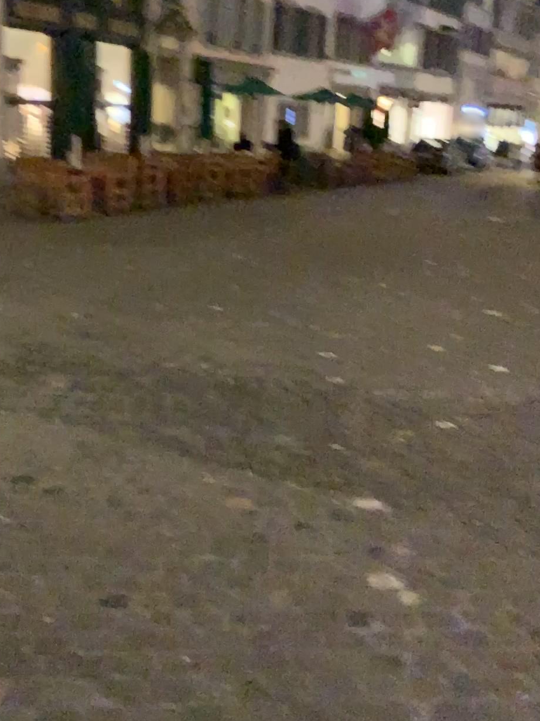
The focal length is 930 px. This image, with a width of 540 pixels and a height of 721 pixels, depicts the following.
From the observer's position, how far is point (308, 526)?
3.07m

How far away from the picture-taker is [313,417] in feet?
13.6

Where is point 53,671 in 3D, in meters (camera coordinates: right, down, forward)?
(-0.52, 0.74, 2.22)

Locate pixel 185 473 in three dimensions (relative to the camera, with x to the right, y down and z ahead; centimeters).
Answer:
(-31, 42, 347)

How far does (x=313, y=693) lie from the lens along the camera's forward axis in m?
2.18

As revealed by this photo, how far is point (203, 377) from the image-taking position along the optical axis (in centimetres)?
468

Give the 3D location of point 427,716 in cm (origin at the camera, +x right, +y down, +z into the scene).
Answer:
(35, 80, 213)

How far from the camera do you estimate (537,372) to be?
4853 millimetres

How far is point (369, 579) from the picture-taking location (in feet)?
8.96

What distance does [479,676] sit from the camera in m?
2.29

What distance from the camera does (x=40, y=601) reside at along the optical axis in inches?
99.8

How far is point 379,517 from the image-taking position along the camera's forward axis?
10.3ft
